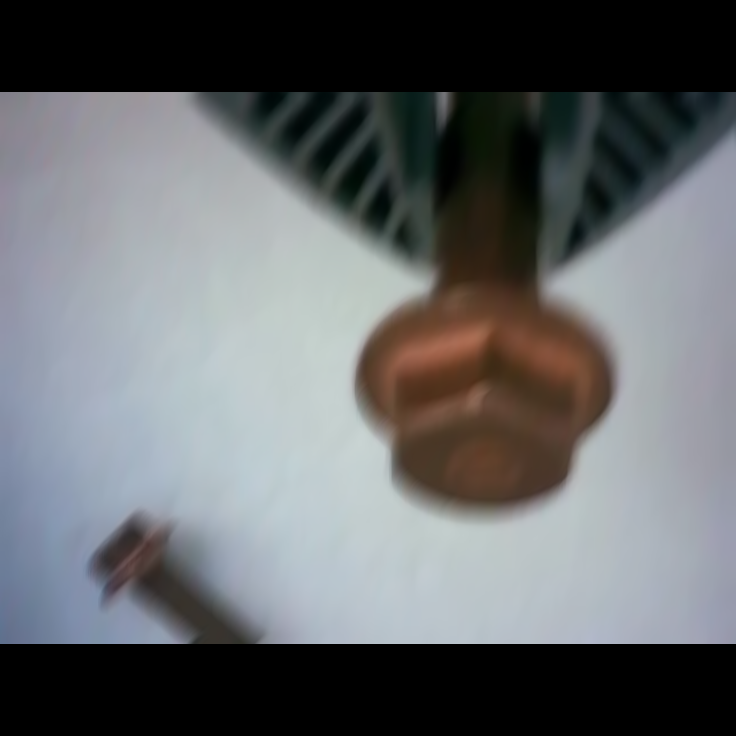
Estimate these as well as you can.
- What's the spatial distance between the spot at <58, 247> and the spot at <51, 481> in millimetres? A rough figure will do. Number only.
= 124
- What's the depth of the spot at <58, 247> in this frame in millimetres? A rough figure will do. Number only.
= 278
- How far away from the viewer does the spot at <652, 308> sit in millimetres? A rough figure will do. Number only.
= 260
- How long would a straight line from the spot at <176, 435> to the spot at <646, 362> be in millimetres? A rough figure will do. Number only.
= 242
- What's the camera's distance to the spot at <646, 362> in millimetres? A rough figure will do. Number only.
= 261
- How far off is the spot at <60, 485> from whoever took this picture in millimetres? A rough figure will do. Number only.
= 278
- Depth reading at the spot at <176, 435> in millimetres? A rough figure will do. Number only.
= 275
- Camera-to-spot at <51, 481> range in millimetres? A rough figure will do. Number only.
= 279
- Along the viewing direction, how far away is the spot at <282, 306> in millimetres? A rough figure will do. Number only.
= 272
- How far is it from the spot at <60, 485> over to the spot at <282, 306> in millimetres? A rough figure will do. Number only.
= 151
